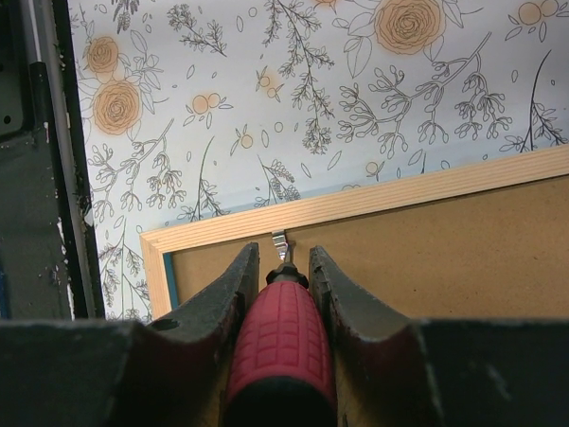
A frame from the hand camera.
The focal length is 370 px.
Prompt: Where along the depth axis is the surface at (244,394), counting from the camera, in millimetres? Return JSON.
Response: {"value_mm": 75}

Prompt: From where this photo was taken, how far away is the surface at (442,248), in millimetres? Return JSON.
Response: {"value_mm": 202}

Prompt: The surface at (461,157) is less than 500 mm from camera, true? Return JSON.
Response: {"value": true}

Prompt: Tell me the distance from the viewpoint to the surface at (154,363). I need it in millimetres. Return JSON.
Response: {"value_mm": 42}

Prompt: Judge whether the surface at (545,299) lies more than 400 mm away from the camera. Return JSON.
Response: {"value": false}

Prompt: I'd like to know the distance between the surface at (461,157) and the surface at (231,201). I need it in millimetres. Return JSON.
Response: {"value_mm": 142}

Prompt: Which of these is closer to the viewer: the surface at (231,201) or the surface at (311,335)? Return JSON.
Response: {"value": "surface at (311,335)"}

